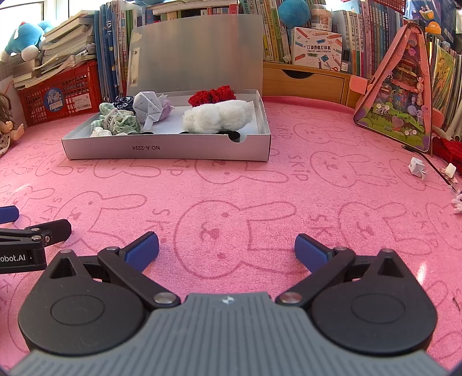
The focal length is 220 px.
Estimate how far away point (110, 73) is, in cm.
43.1
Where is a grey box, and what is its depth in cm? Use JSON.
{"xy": [201, 52], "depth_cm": 40.4}
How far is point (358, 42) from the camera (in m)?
0.361
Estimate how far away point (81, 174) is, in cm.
23.1
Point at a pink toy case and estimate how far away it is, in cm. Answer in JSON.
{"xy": [395, 103], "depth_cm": 29.8}
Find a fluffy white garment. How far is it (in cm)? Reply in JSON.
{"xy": [228, 115], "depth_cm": 25.5}
